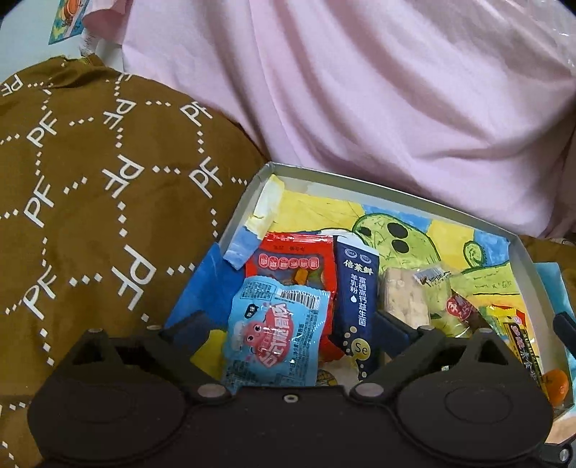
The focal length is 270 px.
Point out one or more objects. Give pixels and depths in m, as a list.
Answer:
- red packet (292,259): 0.228 m
- pink sheet (360,90): 0.275 m
- shallow tray (360,182): 0.290 m
- light blue packet (277,335): 0.160 m
- pale cracker bar (403,299): 0.188 m
- dark blue sachet (355,288): 0.210 m

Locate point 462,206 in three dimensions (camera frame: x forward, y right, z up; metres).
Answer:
(0.298, 0.223, 0.055)

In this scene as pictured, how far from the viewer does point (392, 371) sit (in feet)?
0.222

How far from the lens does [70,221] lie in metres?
0.133

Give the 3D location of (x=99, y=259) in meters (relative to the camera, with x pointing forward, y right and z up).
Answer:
(0.137, -0.119, -0.006)

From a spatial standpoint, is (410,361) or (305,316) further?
(305,316)

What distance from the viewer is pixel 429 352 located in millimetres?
76

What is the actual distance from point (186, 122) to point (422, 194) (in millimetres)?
273

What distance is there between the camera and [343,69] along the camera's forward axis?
0.268m

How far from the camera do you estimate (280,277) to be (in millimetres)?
212

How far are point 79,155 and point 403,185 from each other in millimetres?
334

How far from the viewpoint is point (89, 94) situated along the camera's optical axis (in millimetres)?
165

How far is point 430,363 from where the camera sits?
74 millimetres

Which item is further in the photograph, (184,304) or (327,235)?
(327,235)

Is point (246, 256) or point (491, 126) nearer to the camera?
point (246, 256)

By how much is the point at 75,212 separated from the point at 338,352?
199 mm

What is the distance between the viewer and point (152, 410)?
47mm

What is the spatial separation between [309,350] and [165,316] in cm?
9.4
